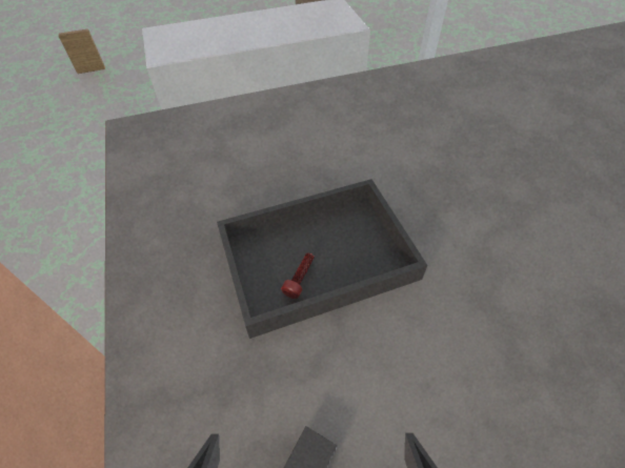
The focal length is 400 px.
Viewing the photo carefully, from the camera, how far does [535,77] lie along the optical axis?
2.486 ft

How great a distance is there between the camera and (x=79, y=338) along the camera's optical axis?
1.17 meters

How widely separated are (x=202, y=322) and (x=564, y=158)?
0.58 meters

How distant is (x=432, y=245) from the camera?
0.53 metres

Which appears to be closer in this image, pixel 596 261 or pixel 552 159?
pixel 596 261

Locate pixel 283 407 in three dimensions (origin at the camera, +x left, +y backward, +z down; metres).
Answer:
(0.029, -0.408, 0.172)

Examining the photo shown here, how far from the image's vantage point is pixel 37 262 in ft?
5.23

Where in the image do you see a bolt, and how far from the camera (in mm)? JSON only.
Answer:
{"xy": [297, 278], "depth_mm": 476}

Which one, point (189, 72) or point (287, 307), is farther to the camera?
point (189, 72)

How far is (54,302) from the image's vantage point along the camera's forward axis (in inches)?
58.58

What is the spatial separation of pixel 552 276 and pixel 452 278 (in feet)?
0.40

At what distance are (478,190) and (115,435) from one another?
0.53 m

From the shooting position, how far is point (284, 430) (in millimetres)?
396

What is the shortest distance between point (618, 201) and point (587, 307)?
198 mm

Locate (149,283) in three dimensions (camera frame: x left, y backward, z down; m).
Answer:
(0.199, -0.495, 0.060)

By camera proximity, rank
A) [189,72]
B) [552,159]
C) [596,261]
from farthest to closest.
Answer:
[189,72] > [552,159] > [596,261]

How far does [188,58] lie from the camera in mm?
1463

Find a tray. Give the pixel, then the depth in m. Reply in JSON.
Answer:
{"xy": [337, 244], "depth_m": 0.524}

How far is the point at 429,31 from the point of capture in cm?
212.0
